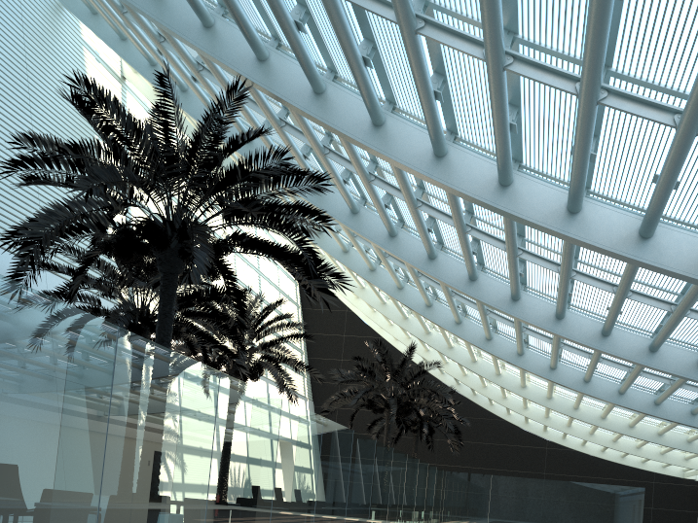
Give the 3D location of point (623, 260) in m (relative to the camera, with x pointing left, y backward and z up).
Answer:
(-3.50, -10.91, 0.03)

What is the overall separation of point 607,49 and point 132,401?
5812 millimetres

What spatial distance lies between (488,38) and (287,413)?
811cm

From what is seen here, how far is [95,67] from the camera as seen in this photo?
25.9 meters

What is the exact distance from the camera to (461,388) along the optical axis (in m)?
40.9

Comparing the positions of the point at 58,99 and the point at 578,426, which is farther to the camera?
the point at 578,426

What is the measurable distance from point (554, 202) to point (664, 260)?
1567 millimetres

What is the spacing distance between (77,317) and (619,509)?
3423 cm

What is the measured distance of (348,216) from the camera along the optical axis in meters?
18.3

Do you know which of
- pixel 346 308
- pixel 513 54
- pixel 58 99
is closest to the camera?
pixel 513 54

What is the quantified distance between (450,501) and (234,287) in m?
27.4

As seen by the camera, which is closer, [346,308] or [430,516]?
[430,516]

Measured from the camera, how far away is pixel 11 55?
21418mm

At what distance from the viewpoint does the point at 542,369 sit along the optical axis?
22485mm

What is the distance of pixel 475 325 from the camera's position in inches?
915

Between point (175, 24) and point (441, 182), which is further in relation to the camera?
point (175, 24)

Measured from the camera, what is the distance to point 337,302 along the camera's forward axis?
145ft

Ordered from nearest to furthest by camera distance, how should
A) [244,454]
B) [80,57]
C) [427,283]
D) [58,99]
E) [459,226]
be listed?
1. [244,454]
2. [459,226]
3. [427,283]
4. [58,99]
5. [80,57]

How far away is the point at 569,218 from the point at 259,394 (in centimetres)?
530

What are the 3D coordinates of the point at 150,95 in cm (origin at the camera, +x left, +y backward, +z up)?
(585, -2729, 475)

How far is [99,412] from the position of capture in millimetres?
8420

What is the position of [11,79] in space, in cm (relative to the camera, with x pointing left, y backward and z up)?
(763, -2114, 398)

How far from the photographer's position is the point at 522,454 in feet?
131
